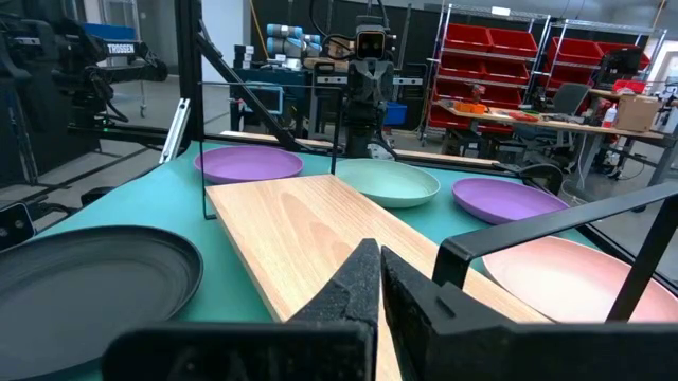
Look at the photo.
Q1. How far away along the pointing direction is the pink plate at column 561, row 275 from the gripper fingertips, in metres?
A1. ~0.248m.

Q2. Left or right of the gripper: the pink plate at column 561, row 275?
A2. Right.

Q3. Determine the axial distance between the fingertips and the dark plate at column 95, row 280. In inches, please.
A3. ~6.8in.

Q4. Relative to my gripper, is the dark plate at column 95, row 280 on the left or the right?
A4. Left.

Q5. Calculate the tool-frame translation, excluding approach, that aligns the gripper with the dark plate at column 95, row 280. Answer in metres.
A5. 0.242m to the left, 0.135m down.

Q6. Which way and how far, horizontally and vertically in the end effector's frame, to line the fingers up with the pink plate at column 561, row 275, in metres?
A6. 0.252m to the right, 0.180m down.

